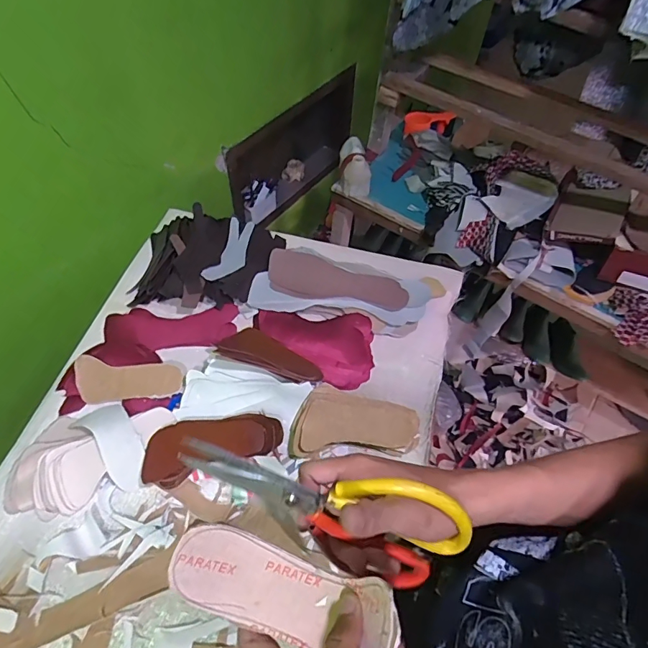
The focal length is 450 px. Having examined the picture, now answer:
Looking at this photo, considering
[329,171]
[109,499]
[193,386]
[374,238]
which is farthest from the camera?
[329,171]

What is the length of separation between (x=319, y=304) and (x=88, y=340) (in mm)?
408

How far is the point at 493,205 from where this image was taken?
104.0cm

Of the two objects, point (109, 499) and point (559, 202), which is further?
point (559, 202)

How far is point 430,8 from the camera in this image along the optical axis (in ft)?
2.71

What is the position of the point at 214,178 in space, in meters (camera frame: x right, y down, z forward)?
(-0.309, -0.411, 1.257)

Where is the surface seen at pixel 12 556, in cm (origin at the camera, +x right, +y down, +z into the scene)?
(-40.6, 30.3, 58.0)

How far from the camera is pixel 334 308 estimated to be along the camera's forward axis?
79.7 centimetres

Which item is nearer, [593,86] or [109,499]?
[109,499]

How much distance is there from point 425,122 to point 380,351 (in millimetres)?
824

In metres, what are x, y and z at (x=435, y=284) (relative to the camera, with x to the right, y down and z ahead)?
(0.210, -0.075, 0.838)

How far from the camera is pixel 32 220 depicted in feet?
3.27

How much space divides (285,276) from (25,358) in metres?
0.74

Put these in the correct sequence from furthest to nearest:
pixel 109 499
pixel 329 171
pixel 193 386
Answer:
pixel 329 171, pixel 193 386, pixel 109 499

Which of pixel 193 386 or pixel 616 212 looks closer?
pixel 193 386

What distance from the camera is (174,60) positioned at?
1.49 meters

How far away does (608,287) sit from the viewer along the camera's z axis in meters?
1.01

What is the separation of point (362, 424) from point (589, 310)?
66.9 cm

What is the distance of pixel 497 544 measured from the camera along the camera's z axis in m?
0.36

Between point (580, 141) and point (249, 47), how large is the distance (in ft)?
3.48

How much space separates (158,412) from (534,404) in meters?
1.28

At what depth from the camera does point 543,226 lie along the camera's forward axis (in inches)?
39.67

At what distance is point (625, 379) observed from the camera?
52.55 inches
